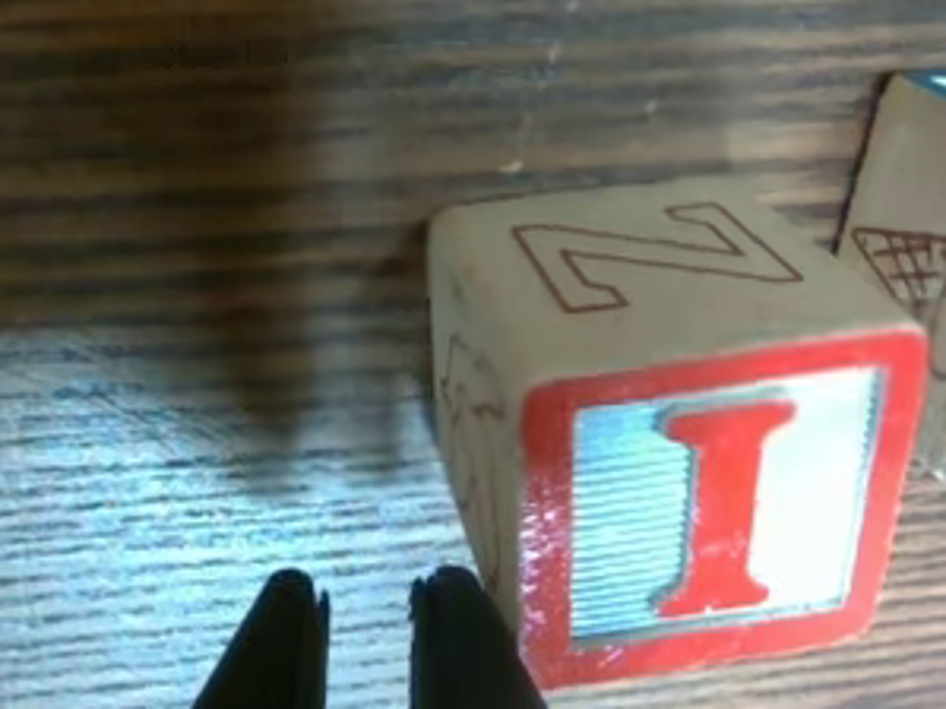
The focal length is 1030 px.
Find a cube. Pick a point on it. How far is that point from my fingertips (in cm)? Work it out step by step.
Where the fingertips would meet: at (345, 626), depth ≈ 9.5 cm
Cube: at (684, 371), depth ≈ 7.1 cm
Forward = object depth - fingertip depth = 7.1 - 9.5 = -2.4 cm
Right of the fingertips ≈ 2.4 cm
Down from the fingertips ≈ -2.6 cm
Total distance = √(forward² + right² + down²) = √((-2.4)² + 2.4² + (-2.6)²) = 4.3 cm
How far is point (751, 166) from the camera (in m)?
0.097
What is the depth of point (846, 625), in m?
0.082
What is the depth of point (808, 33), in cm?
9.2
